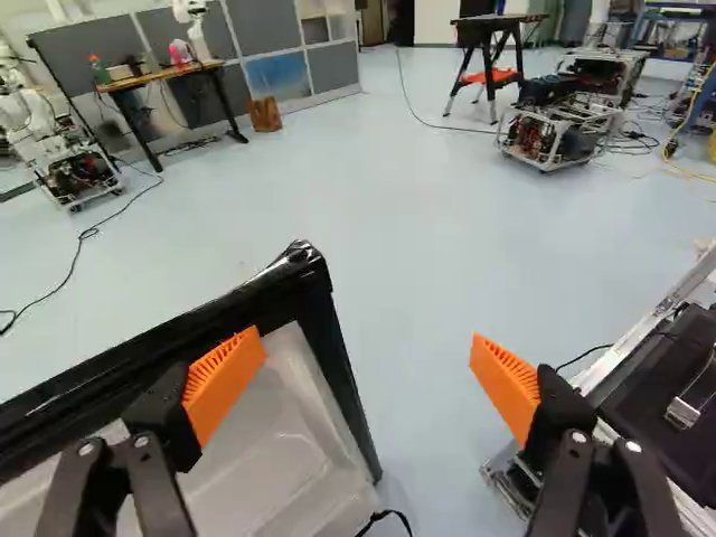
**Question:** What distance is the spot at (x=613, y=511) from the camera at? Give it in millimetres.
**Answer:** Roughly 96 millimetres

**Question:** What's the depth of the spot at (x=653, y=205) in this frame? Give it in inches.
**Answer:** Roughly 62.7 inches

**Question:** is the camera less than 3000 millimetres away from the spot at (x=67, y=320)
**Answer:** Yep

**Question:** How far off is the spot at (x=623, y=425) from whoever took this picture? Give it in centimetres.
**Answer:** Roughly 32.9 centimetres

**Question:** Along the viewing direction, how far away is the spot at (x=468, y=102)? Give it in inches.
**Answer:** Roughly 132.9 inches

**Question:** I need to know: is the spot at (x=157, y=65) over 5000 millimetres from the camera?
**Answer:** Nope

